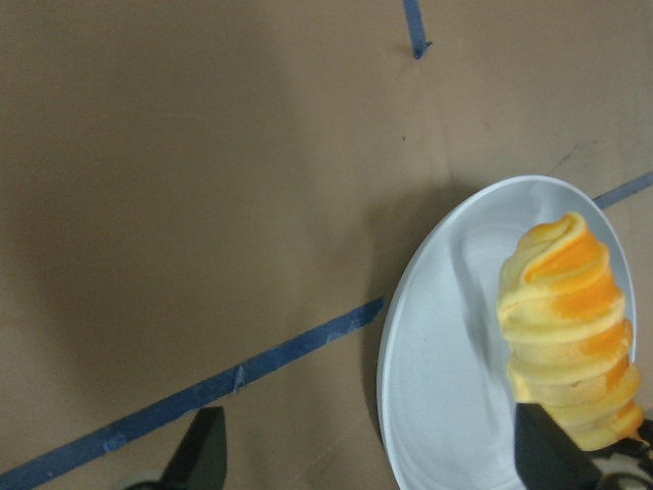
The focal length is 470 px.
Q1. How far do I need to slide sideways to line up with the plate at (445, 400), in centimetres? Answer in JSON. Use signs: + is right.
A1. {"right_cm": 5.0}

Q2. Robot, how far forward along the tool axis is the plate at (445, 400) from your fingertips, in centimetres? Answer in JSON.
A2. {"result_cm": 9.3}

